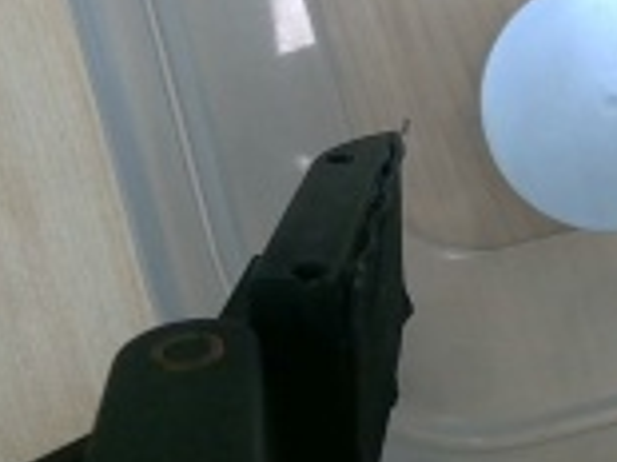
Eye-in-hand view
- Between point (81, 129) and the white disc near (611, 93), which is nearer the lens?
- the white disc near (611, 93)
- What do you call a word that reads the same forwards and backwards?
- It is called a palindrome, and "level" is one example.
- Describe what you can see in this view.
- A dark gripper finger reaches up from the bottom of the view over a clear plastic container. A pale, round object is partly visible at the upper right. The surface underneath looks like light wood.
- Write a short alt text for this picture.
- A black gripper hovers over a transparent container on a wood-look surface.
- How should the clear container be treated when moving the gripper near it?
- Gently, without knocking its walls.
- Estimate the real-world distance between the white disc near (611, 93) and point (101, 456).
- 8.1 cm
